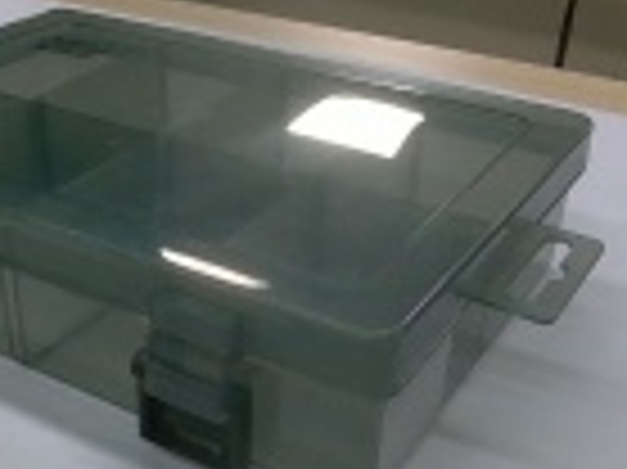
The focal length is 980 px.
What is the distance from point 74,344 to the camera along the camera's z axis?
22.5 centimetres

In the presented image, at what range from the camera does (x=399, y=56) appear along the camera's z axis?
536mm

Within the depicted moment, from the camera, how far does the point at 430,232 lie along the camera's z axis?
0.706 ft

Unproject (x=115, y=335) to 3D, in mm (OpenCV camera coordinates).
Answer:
(-45, 23, 216)

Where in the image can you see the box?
(173, 236)

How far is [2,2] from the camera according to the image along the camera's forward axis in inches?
21.12

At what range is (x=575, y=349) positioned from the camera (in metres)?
0.26

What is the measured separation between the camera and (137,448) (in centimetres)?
21.7

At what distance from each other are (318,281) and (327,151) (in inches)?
3.77

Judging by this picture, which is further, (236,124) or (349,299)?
(236,124)

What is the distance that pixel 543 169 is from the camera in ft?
0.83

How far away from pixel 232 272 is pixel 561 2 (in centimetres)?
139.0

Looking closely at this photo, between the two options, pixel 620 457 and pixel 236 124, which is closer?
pixel 620 457

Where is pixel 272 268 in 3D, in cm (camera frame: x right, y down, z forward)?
(-0.9, 0.7, 19.9)

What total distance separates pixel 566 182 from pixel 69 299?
132 millimetres

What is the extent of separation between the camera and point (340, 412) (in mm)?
193

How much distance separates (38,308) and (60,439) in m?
0.03
